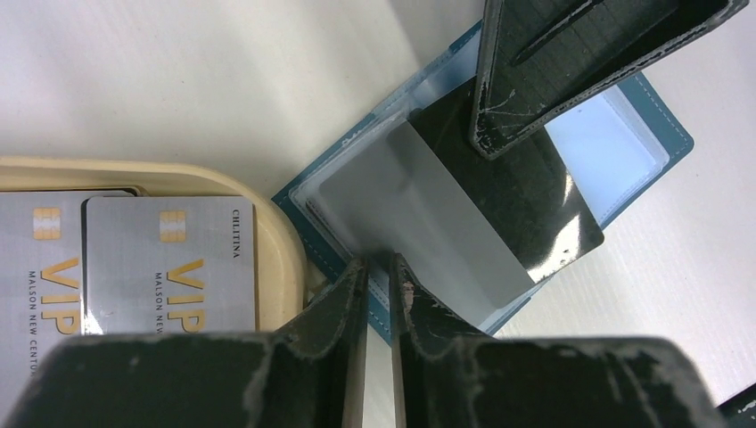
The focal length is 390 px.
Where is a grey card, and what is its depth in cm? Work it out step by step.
Position in the image: (168, 262)
Opposite edges: (85, 266), (253, 263)
Span in pixels = sqrt((253 - 85)^2 + (266 - 263)^2) = 168 px
Real span ≈ 5.5 cm
Distance from the camera = focal length * real span / span in pixels = 390 * 5.5 / 168 = 12.8 cm
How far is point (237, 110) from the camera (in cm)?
14.9
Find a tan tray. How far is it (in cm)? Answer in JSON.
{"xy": [27, 173], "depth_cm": 11.9}
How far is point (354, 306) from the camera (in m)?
0.094
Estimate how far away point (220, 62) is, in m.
0.148
